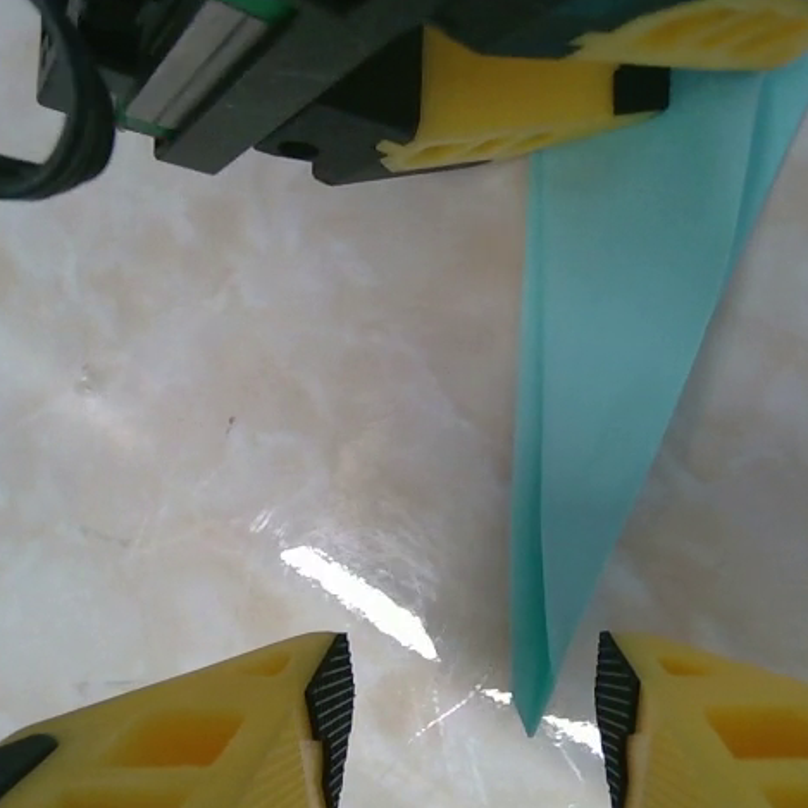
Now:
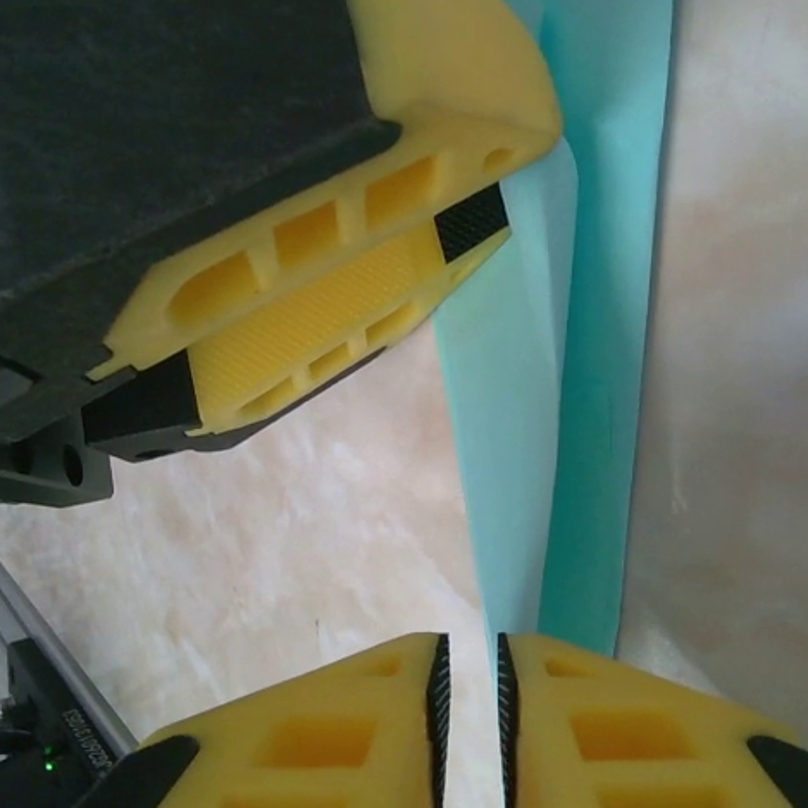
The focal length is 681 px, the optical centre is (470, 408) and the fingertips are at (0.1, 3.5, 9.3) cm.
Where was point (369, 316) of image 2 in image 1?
[546, 124]
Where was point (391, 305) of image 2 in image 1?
[562, 123]
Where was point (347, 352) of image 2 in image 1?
[498, 147]
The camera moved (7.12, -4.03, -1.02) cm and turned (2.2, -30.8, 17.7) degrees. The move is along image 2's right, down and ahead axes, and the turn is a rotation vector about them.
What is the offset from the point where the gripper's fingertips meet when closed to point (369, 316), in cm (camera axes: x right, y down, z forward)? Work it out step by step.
Same point in image 1: (546, 124)
Lens distortion: small
Corrected for the turn = (546, 124) rotated by (-2.2, 30.8, -17.7) degrees = (856, 28)
Shift in x = 856 - 369 = 487 px
Pixels from centre = 856 - 470 = 386 px
Depth = (focal length · move right - pixels from centre · move ahead) / shift = (681 · 7.12 - 386 · (-1.02)) / 487 = (4848.72 - (-393.72)) / 487 = 5242.44 / 487 = 10.8 cm
Right of the camera = (x - centre x) · depth / focal length = (369 - 470) · 10.8 / 681 = -1.6 cm
Down from the camera = (y - centre y) · depth / focal length = (316 - 408) · 10.8 / 681 = -1.5 cm
Offset = (right, down, depth) - fingertips = (-1.6, -1.5, 10.8) - (0.1, 3.5, 9.3) = (-1.7, -5.0, 1.5) cm
Would the fingertips close on that exact spot? no
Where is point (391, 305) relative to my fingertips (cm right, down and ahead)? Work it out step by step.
Same point in image 1: (562, 123)
Lens distortion: small
Corrected for the turn = (562, 123) rotated by (-2.2, 30.8, -17.7) degrees = (877, 16)
Shift in x = 877 - 391 = 486 px
Pixels from centre = 877 - 470 = 407 px
Depth = (focal length · move right - pixels from centre · move ahead) / shift = (681 · 7.12 - 407 · (-1.02)) / 486 = (4848.72 - (-415.14)) / 486 = 5263.86 / 486 = 10.8 cm
Right of the camera = (x - centre x) · depth / focal length = (391 - 470) · 10.8 / 681 = -1.3 cm
Down from the camera = (y - centre y) · depth / focal length = (305 - 408) · 10.8 / 681 = -1.6 cm
Offset = (right, down, depth) - fingertips = (-1.3, -1.6, 10.8) - (0.1, 3.5, 9.3) = (-1.4, -5.1, 1.5) cm
Would the fingertips close on that exact spot? no
